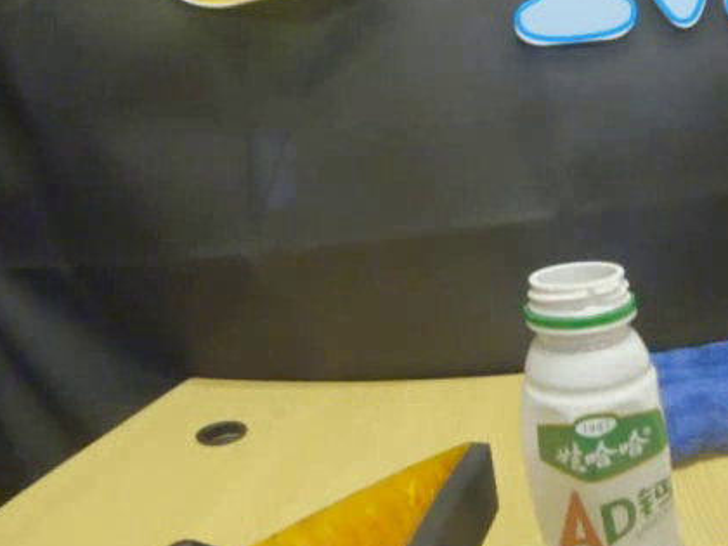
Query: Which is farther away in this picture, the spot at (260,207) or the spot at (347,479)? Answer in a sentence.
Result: The spot at (260,207) is farther.
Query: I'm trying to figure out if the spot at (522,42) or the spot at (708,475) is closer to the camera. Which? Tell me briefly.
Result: Closer: the spot at (708,475)
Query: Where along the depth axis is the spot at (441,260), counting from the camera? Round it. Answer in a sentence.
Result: The camera is 55 centimetres from the spot at (441,260).
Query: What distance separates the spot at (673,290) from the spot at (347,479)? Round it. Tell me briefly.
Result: About 38 centimetres.
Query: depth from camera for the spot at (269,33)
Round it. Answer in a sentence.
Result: Its depth is about 54 centimetres.
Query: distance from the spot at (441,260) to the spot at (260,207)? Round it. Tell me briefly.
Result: Somewhere around 20 centimetres.
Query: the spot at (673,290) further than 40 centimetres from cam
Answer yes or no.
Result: Yes.
